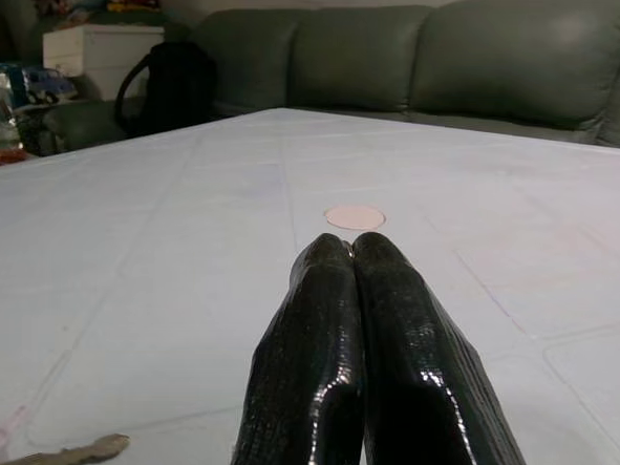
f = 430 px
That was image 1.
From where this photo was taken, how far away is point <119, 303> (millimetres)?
about 229 mm
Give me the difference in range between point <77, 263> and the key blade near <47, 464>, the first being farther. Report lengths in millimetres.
about 122 mm
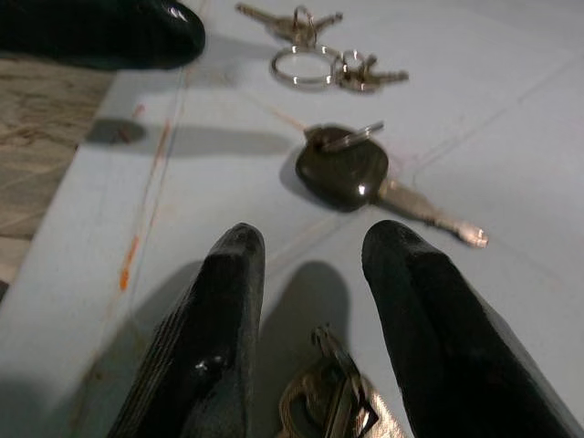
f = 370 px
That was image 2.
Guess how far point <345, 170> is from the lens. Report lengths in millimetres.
about 137 mm
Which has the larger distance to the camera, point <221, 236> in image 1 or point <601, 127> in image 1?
point <601, 127> in image 1
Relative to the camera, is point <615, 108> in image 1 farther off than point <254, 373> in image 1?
yes
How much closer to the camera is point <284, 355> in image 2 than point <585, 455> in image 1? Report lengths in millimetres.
50 mm
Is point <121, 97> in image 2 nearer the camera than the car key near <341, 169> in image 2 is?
no
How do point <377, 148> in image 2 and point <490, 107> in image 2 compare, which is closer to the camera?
point <377, 148> in image 2
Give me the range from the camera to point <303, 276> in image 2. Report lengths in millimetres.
about 119 mm
